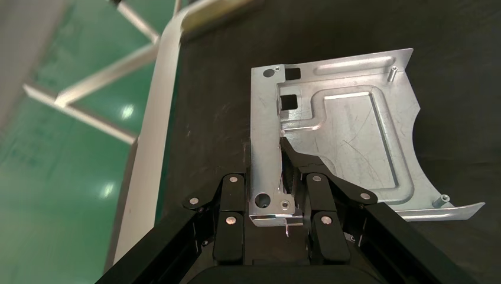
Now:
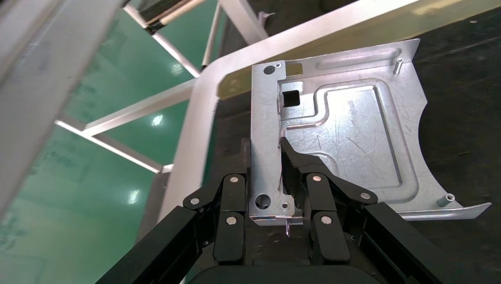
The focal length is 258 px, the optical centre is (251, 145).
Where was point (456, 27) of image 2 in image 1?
out of view
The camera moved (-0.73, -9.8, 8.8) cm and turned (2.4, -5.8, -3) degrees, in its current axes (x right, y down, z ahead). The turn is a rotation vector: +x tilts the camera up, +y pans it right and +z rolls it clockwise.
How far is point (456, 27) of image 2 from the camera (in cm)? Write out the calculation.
Same point in image 1: out of view, so can't triangulate
Depth by eye ≈ 20.7 cm
